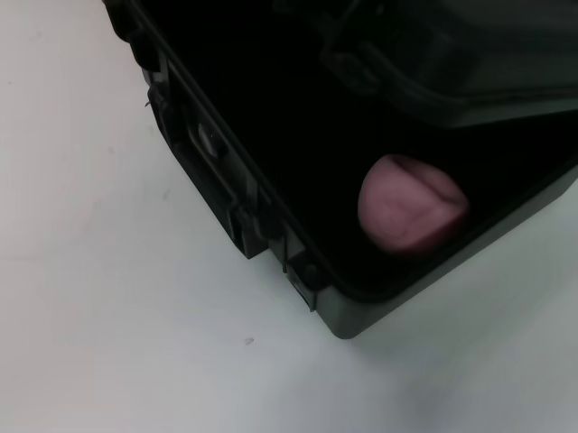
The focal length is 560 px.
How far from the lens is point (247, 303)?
1.113 feet

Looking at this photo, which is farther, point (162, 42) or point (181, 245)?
point (181, 245)

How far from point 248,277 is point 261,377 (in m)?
0.06

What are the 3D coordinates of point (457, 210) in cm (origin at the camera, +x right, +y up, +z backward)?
(7.9, 0.0, -24.4)

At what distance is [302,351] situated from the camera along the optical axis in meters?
0.33

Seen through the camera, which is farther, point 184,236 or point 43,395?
point 184,236

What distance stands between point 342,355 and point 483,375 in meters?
0.08

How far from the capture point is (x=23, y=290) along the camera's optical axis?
0.35 m

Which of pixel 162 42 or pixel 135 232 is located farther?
pixel 135 232

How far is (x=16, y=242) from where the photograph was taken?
370 mm

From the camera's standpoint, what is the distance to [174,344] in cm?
33.0

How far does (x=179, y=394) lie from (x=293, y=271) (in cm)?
11.4

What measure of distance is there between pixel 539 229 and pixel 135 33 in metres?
0.27

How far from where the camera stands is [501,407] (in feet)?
1.05

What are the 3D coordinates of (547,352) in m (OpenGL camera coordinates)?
(0.160, -0.083, -0.331)

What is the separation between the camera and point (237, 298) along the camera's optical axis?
34.0 cm

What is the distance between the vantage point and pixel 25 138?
41.6 cm

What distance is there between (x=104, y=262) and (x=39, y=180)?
8.6 cm

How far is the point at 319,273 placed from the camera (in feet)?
0.81

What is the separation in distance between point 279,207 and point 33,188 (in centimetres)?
21.8

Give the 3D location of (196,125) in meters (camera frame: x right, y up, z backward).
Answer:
(-0.045, 0.050, -0.325)
